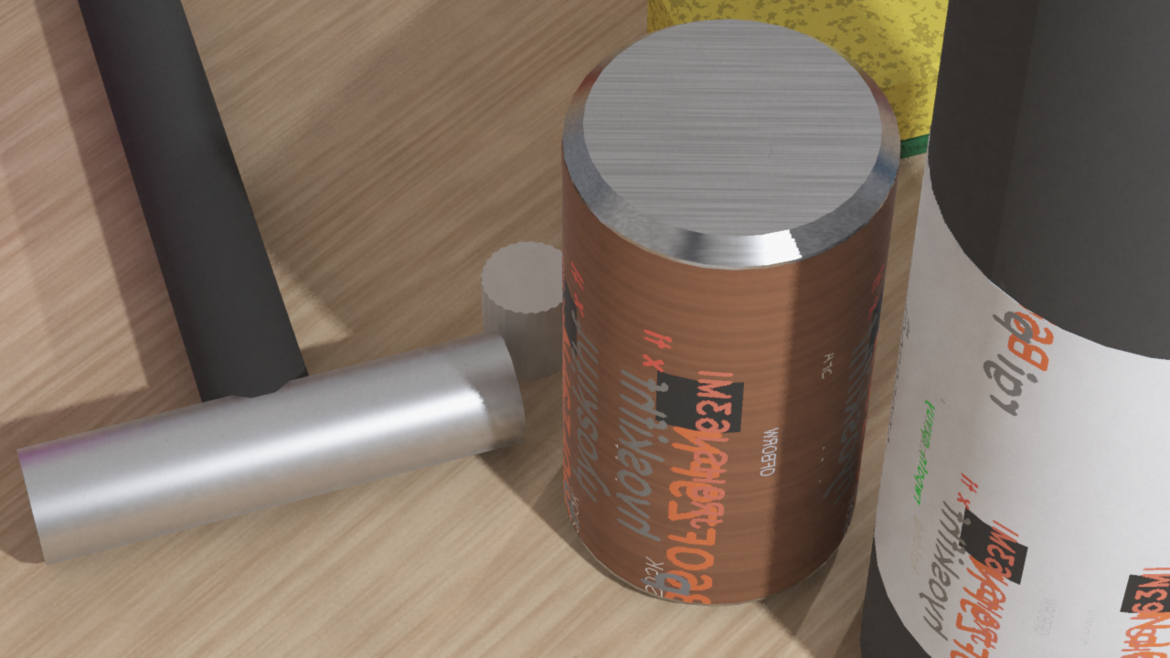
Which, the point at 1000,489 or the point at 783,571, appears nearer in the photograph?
the point at 1000,489

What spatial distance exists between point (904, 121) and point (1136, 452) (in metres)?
0.220

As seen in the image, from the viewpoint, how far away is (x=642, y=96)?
563 mm

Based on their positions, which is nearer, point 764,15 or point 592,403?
point 592,403

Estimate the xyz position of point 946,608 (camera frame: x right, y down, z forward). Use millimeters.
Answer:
(71, 55, 562)

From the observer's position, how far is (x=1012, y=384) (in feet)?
1.644

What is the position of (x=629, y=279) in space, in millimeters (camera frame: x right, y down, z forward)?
(9, -10, 553)

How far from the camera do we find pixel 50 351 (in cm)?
67.8

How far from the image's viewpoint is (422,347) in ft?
2.129

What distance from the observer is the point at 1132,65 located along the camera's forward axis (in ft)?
1.419

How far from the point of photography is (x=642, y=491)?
0.602 meters

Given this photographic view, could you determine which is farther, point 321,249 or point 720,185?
point 321,249

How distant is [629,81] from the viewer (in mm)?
565

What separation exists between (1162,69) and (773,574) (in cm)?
21.8

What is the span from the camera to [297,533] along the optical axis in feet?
2.117

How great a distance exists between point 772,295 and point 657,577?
0.099 m

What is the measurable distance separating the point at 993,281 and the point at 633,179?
0.087 meters
